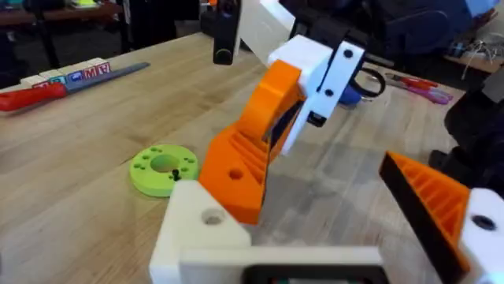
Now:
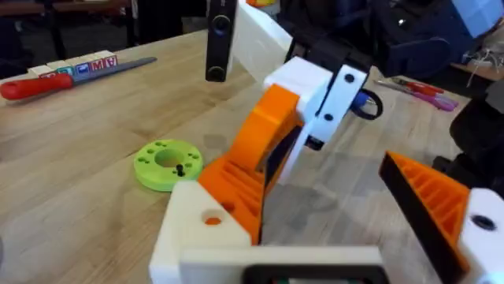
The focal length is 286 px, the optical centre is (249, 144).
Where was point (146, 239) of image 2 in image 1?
[145, 245]
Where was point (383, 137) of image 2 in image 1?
[380, 132]
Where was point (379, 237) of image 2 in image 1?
[379, 233]
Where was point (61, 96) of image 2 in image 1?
[55, 105]
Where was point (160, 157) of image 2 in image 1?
[155, 163]
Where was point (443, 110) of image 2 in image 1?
[438, 103]
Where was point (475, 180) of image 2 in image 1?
[469, 172]
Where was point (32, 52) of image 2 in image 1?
[26, 62]
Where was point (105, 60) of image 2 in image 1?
[98, 67]
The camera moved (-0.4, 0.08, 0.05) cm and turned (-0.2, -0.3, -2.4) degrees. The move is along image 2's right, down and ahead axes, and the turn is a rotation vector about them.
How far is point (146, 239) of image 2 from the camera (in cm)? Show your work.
Same point in image 1: (145, 245)
Lens distortion: small
Without the rotation = (145, 245) rotated by (0.2, 0.3, 2.4) degrees = (143, 239)
Parallax in x = 143 − 146 = -3 px, too small to triangulate
Estimated depth ≈ 30.7 cm
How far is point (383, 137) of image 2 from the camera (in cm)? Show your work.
Same point in image 1: (380, 132)
Lens distortion: small
Without the rotation = (380, 132) rotated by (0.2, 0.3, 2.4) degrees = (382, 137)
Parallax in x = 382 − 383 = -1 px, too small to triangulate
Estimated depth ≈ 54.7 cm
